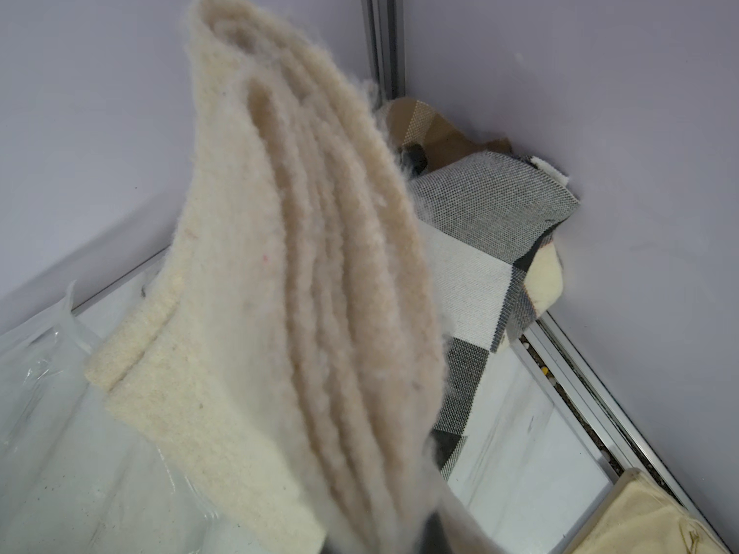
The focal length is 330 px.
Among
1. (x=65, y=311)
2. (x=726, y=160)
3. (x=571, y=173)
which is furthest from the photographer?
(x=65, y=311)

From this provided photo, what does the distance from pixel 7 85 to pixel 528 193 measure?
0.381 meters

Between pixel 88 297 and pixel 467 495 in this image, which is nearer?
pixel 467 495

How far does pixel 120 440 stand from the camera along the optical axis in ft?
1.232

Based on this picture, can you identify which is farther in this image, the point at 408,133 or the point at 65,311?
the point at 65,311

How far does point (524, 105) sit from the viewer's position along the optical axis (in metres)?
0.256

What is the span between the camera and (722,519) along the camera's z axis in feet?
0.984

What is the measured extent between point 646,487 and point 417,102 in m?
0.407

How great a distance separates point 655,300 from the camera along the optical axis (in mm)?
242

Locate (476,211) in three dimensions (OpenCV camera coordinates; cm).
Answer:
(8.3, -4.8, 25.0)

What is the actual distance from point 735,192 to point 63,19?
16.47 inches

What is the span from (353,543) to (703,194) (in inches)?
9.23

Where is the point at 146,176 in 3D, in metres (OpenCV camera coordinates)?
(-0.242, -0.102, 0.366)

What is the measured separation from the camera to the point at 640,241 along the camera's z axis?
8.90 inches

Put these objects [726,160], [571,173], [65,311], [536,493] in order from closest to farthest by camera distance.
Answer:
1. [726,160]
2. [571,173]
3. [536,493]
4. [65,311]

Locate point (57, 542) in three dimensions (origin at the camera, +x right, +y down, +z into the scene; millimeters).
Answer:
(-327, 261, 357)

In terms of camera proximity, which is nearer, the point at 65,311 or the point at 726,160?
the point at 726,160

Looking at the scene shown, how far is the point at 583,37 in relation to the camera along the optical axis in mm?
184

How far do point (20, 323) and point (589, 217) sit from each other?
0.619 m

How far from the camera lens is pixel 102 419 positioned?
0.382 m

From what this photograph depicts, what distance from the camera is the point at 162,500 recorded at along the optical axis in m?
0.358

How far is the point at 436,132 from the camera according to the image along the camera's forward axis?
30.4cm

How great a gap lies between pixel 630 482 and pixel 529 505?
101mm
